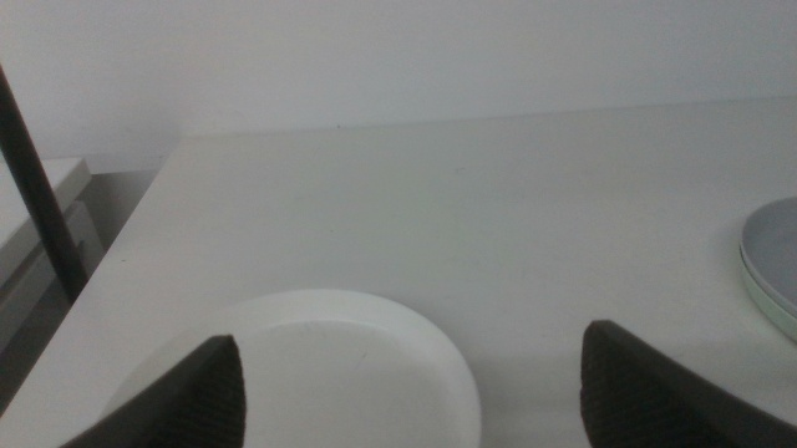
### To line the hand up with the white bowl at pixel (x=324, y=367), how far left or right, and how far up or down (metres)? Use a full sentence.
Relative to where the gripper currently aims, the white bowl at pixel (x=324, y=367) lies 0.046 m to the left and 0.120 m down.

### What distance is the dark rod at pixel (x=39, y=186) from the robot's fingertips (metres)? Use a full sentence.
The distance separating the dark rod at pixel (x=39, y=186) from the fingertips is 0.367 m.

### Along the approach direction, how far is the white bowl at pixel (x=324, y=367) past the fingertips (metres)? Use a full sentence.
Along where the gripper points, the separation between its tips and the white bowl at pixel (x=324, y=367) is 0.164 m.

